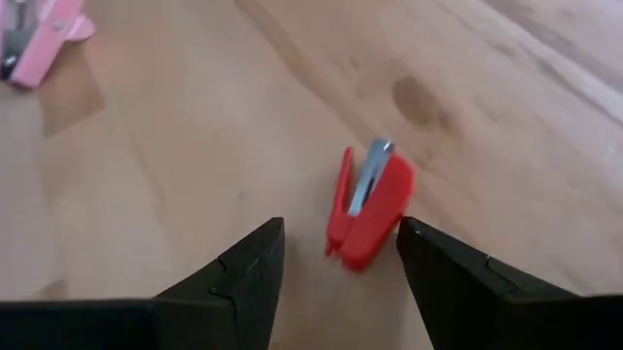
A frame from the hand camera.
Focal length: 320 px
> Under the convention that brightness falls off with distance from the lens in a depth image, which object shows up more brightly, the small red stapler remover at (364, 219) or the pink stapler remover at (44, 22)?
The small red stapler remover.
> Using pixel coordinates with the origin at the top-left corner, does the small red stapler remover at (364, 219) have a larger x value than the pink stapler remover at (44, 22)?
Yes.
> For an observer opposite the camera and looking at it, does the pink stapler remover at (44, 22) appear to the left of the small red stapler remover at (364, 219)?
No.
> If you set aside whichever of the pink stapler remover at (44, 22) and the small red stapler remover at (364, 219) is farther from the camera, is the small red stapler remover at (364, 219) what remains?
Yes.
